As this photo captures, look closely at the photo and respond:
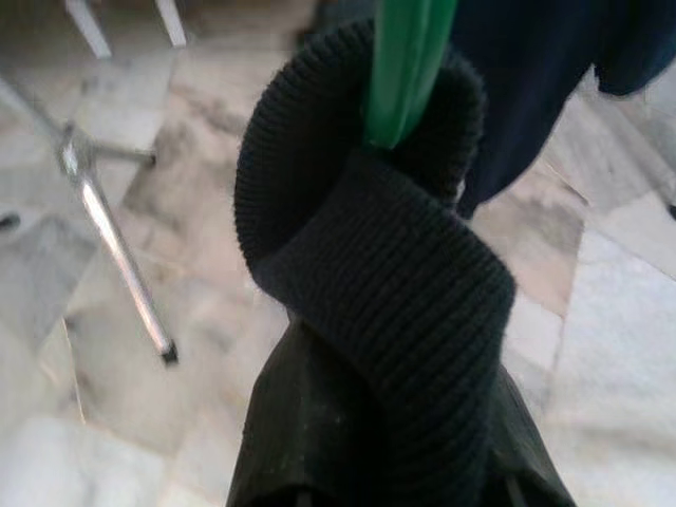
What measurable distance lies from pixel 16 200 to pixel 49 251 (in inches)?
5.62

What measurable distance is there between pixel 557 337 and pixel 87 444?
78.0cm

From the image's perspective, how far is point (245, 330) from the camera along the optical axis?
711 mm

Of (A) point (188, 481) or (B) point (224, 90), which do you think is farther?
(B) point (224, 90)

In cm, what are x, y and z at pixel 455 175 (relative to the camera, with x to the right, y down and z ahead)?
(1.9, -1.3, 6.7)

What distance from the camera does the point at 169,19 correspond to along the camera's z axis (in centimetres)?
91.0

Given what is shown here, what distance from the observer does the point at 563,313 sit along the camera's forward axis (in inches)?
29.46

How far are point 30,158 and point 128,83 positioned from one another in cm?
25.9

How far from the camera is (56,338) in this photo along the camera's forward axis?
0.697 metres

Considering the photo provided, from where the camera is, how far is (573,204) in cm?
83.8

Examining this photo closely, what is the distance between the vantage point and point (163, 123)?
89.0cm

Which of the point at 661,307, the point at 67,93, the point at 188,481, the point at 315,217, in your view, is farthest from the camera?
the point at 67,93

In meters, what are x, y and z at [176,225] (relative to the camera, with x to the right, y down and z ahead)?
(-0.301, -0.061, 0.795)

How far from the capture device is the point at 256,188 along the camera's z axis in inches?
2.84

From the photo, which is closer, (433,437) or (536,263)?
(433,437)

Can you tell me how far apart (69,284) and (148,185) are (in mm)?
233

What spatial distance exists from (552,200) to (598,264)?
0.151 m

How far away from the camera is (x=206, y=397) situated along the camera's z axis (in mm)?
665

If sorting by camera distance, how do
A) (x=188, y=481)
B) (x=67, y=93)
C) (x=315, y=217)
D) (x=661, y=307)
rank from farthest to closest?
(x=67, y=93) > (x=661, y=307) > (x=188, y=481) > (x=315, y=217)

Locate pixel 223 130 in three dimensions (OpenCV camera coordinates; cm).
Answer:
(-23.8, -26.9, 88.6)

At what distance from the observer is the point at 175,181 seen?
0.834 m

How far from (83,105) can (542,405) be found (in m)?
1.076

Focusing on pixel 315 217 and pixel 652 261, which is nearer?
pixel 315 217
